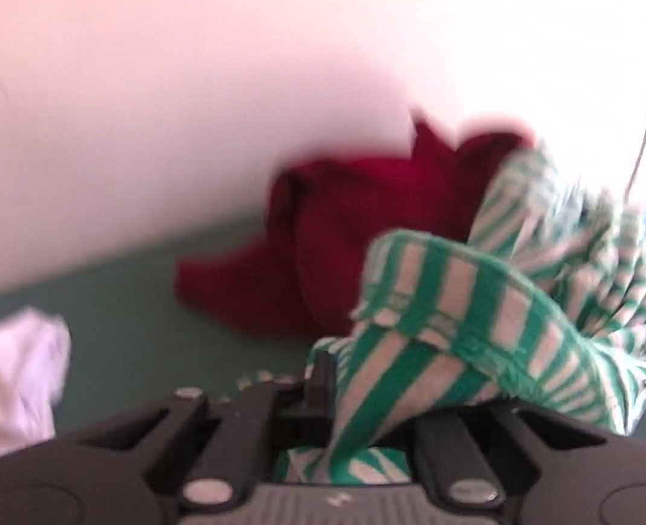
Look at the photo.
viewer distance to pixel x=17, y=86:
0.351 metres.
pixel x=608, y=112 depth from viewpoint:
0.529 metres.
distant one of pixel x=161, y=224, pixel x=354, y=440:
Pixel x=161, y=224.
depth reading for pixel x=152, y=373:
0.344 metres.
